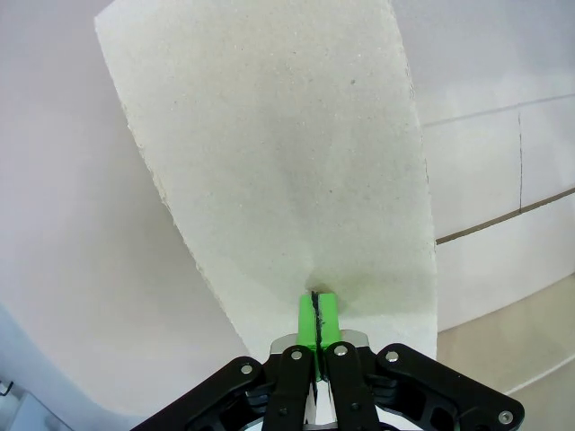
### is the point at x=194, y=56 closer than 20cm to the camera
Yes.

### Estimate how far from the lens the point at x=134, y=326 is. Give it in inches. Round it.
~12in.

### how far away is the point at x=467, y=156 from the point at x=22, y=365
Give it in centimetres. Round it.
~69cm.

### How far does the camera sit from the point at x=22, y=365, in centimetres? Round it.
~39cm.

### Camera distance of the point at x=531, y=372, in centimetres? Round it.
~22cm.

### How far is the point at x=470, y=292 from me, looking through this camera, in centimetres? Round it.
~28cm.

